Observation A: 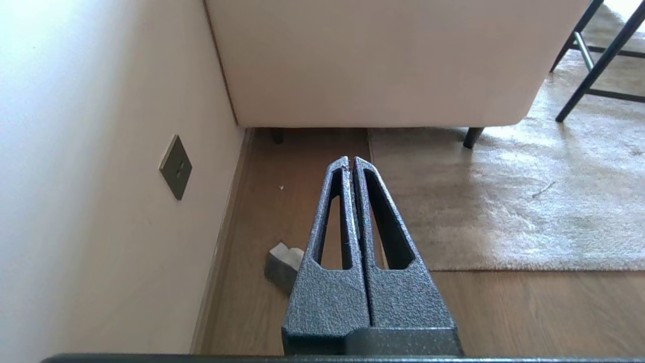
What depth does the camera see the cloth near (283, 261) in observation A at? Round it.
about 82 centimetres
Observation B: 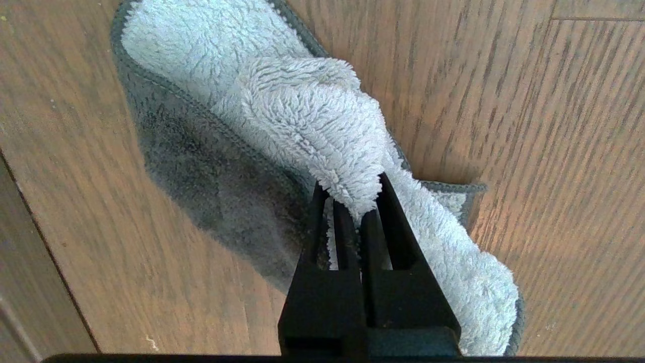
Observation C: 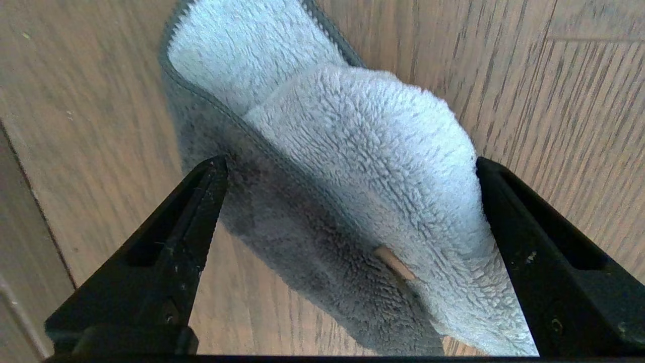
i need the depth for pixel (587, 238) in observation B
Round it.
about 15 centimetres
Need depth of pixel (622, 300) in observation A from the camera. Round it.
about 77 centimetres
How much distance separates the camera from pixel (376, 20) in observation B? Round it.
about 11 centimetres
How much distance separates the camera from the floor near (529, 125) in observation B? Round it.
about 12 centimetres
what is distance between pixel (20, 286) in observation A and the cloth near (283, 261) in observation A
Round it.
about 57 centimetres
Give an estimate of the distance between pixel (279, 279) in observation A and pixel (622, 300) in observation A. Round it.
about 81 centimetres
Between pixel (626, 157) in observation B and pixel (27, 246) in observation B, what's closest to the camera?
pixel (626, 157) in observation B
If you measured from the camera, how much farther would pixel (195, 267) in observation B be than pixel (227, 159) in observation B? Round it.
about 3 centimetres
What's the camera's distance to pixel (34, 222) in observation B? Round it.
about 17 centimetres
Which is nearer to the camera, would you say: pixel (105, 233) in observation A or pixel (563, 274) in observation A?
pixel (105, 233) in observation A
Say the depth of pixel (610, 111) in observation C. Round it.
about 12 centimetres
